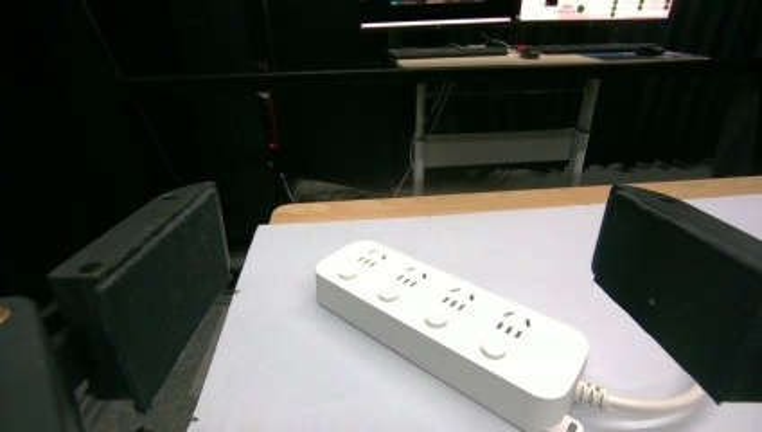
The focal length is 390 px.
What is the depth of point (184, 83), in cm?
102.6
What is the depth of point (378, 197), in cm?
220.4
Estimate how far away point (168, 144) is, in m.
1.27
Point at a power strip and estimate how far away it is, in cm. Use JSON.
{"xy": [500, 351], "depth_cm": 22.9}
